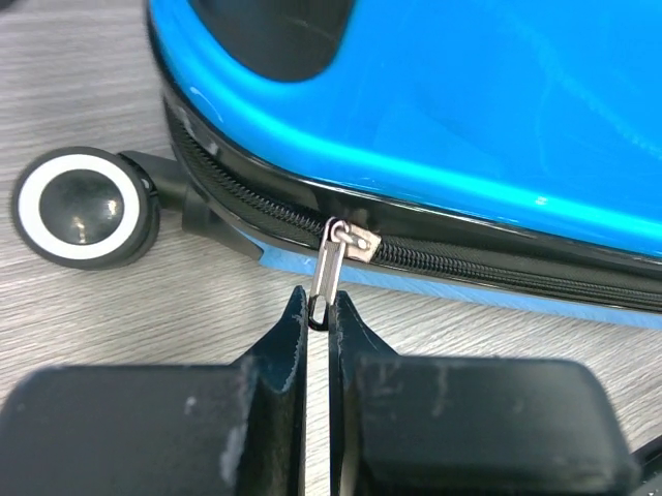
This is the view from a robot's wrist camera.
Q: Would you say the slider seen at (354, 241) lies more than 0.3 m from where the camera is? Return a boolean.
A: False
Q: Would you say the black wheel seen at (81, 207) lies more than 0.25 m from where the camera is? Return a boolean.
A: False
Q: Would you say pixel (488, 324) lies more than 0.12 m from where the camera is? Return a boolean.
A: True
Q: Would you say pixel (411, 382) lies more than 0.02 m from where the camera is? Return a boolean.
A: True
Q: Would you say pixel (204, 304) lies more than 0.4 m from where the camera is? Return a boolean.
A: False
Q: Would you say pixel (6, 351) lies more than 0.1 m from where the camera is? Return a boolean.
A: True
